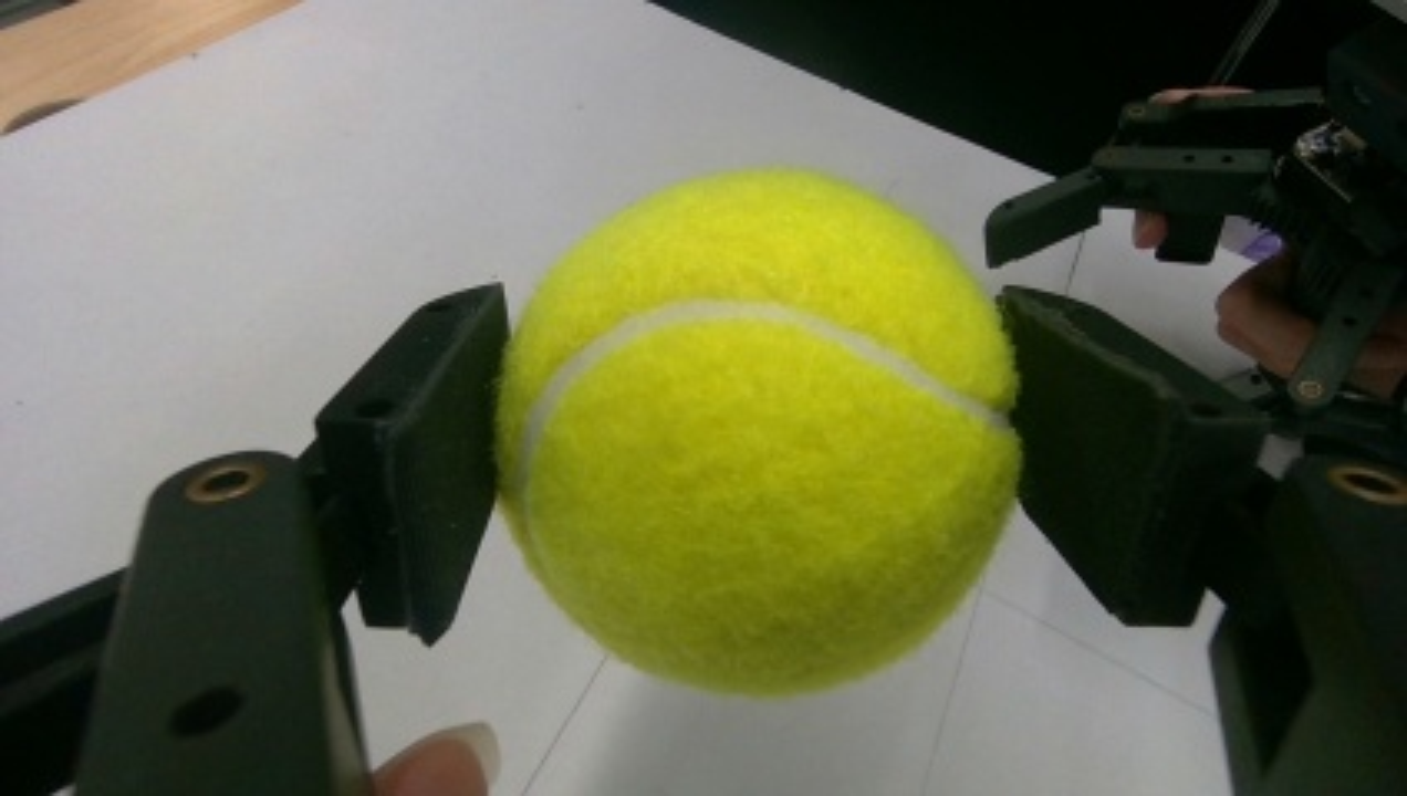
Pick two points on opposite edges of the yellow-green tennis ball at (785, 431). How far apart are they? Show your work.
Physical size ≈ 6.6 cm
Endpoints: (499, 431), (1010, 431)
Apparent size = 1010 − 499 = 511 px
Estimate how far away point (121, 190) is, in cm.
26.6
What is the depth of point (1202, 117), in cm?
24.4
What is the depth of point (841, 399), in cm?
8.2
